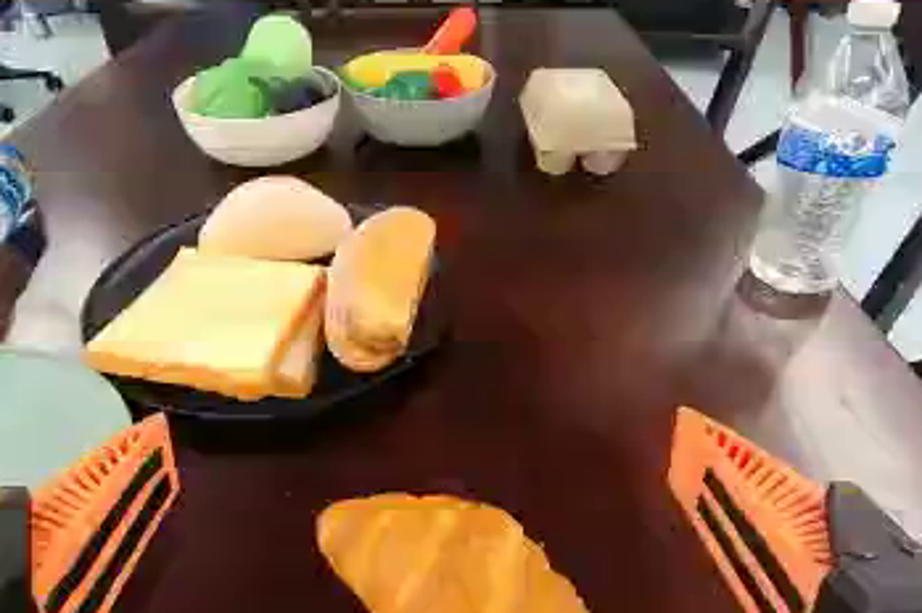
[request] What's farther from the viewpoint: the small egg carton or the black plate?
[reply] The small egg carton.
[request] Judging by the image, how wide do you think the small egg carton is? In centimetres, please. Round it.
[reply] 10cm.
